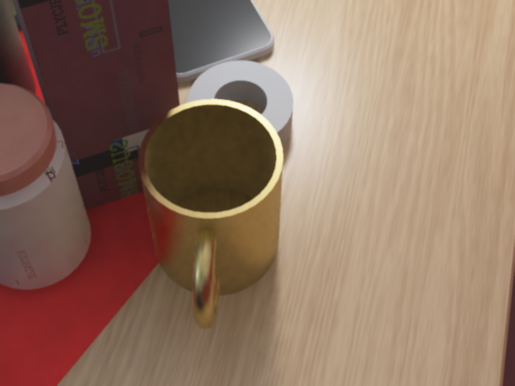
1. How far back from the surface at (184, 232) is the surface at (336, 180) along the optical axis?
3.8 inches
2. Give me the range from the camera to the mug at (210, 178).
20.1 inches
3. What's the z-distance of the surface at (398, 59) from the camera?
22.7 inches
